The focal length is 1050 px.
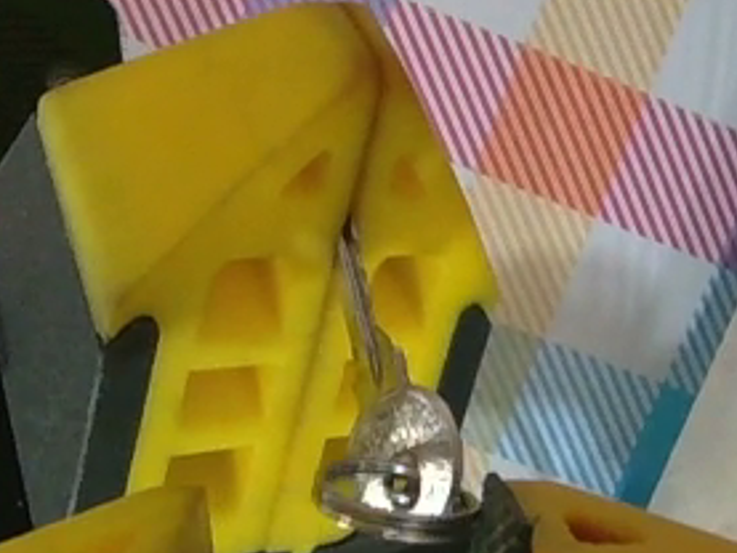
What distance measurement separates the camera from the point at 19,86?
7.06 inches

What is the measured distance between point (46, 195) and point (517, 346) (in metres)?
0.613

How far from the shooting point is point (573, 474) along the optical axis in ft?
2.413

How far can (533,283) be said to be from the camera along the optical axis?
2.300 feet

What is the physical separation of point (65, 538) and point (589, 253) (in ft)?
2.103

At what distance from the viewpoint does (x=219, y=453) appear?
122 millimetres

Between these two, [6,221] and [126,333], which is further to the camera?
[6,221]

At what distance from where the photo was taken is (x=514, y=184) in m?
0.684

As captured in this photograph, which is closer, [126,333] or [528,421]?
[126,333]

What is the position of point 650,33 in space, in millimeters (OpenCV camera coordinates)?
(182, -157, 666)

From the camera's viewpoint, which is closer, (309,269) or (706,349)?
(309,269)

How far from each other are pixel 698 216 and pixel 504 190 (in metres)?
0.131

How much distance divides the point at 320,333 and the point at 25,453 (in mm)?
39

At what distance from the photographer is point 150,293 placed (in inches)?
4.04

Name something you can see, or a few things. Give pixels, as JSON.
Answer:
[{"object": "small silver key", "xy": [395, 442]}]

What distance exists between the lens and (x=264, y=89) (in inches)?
4.21

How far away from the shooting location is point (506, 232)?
692 millimetres

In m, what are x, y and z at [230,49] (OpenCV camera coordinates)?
(-0.015, -0.025, 0.111)
